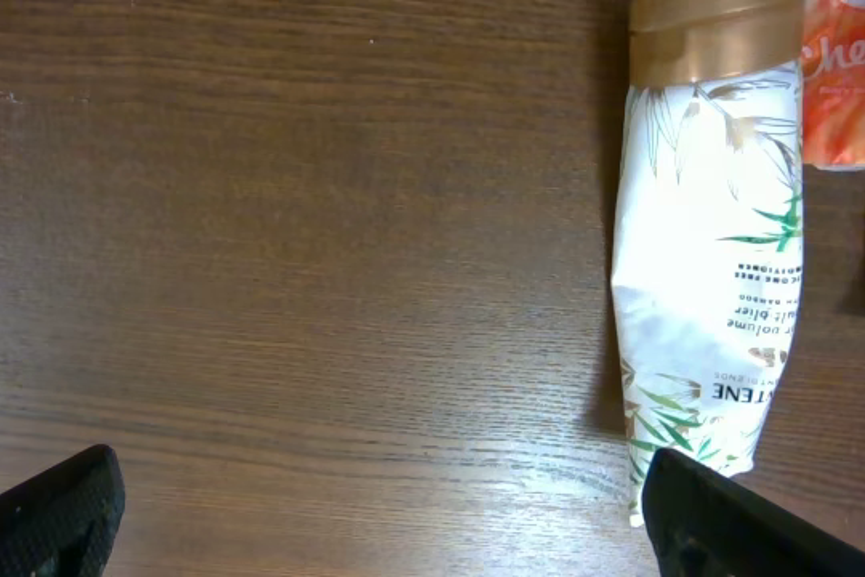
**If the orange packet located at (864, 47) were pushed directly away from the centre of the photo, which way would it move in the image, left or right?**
Right

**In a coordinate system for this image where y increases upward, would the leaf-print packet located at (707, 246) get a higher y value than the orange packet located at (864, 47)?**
No

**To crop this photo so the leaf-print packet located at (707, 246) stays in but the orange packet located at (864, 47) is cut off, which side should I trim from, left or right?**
Right

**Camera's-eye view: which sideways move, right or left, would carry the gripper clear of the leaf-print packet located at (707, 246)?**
Left

